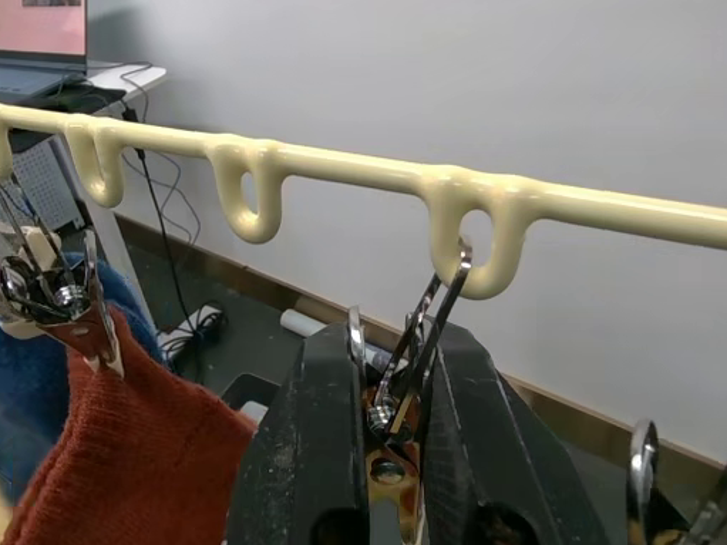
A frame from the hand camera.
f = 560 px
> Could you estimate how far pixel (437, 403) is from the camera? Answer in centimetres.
around 8.0 centimetres
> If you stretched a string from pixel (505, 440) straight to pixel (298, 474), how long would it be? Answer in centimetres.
around 2.6 centimetres
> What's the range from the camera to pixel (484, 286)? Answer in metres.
around 0.091 metres
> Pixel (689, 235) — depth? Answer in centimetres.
around 7.5 centimetres
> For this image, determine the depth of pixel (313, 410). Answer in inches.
around 2.8 inches
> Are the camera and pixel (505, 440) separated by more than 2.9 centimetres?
yes
